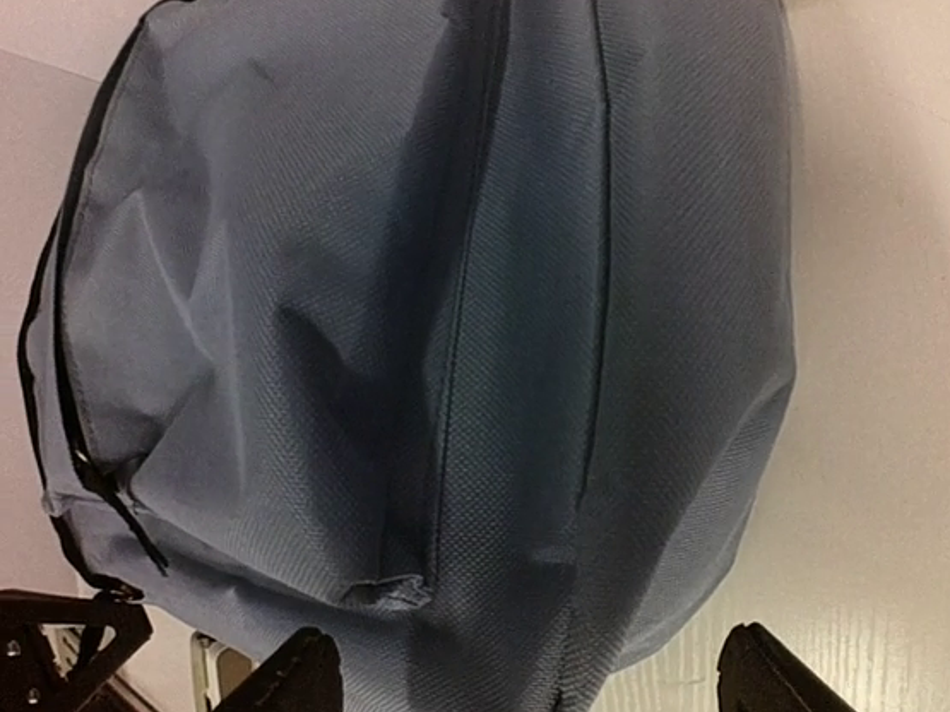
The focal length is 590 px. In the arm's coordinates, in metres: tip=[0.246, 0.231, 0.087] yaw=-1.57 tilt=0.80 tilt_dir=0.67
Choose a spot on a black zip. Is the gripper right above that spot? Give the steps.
Black zip: pixel (77, 445)
Spot straight below the gripper: (548, 655)
Gap right in the image ≈ -0.156 m
Gap up in the image ≈ 0.032 m
Image right, in the arm's axes = (cos(yaw), sin(yaw)) = (cos(-1.57), sin(-1.57)) = (0.001, -1.000)
Image up, in the arm's axes = (-sin(yaw), cos(yaw)) = (1.000, 0.001)
Move = gap right × image right + gap up × image up = -0.156 × (0.001, -1.000) + 0.032 × (1.000, 0.001) = (0.032, 0.156) m
Goal = tip + move = (0.246, 0.231) + (0.032, 0.156) = (0.278, 0.387) m
Length of the move = √(0.032² + 0.156²) = 0.159 m
Lined up (within 0.02 m)? 0.159 ≥ 0.02, so no
